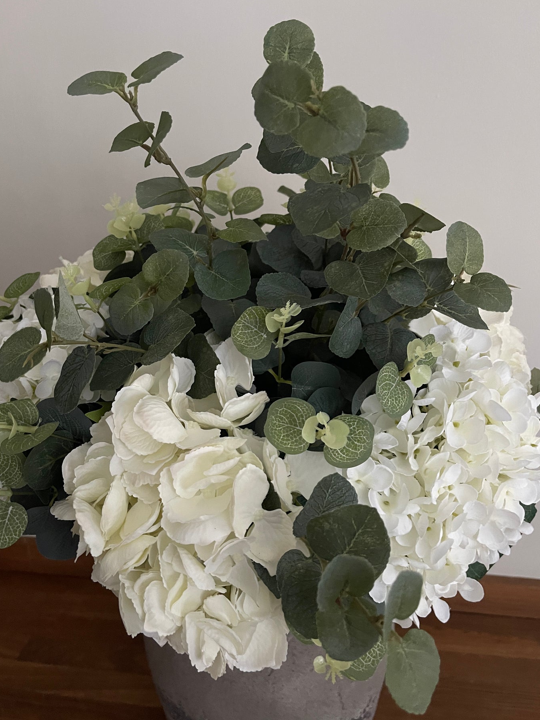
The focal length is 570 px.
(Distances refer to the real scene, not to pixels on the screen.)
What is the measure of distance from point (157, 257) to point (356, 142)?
0.65ft

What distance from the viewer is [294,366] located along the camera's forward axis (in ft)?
1.56

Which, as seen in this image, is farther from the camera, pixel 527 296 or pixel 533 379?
pixel 527 296

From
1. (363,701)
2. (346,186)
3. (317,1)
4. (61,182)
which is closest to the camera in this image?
(346,186)

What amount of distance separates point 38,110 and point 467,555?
2.58 ft

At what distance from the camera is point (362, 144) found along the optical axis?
33 cm

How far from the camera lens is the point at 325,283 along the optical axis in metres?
0.48

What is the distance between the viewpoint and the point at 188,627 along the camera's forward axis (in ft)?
1.27

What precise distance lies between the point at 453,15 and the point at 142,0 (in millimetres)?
390

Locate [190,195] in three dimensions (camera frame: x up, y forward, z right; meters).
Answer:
(0.14, 0.47, -0.07)

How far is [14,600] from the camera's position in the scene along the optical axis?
0.96 meters

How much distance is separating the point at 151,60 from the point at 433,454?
373 mm

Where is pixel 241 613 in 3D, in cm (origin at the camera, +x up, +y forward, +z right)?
(-18, 39, -2)

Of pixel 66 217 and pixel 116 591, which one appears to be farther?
pixel 66 217

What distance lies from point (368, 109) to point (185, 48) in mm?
481

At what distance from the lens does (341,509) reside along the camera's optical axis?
0.33 metres

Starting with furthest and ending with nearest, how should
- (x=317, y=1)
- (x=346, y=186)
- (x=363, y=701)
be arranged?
(x=317, y=1), (x=363, y=701), (x=346, y=186)

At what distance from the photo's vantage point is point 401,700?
0.31 meters

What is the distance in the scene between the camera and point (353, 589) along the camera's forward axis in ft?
1.01

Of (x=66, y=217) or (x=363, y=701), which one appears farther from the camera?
(x=66, y=217)

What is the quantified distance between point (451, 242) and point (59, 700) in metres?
0.79

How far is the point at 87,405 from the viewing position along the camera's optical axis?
52cm

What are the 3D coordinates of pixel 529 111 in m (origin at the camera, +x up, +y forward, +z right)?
(0.31, 0.72, 0.33)
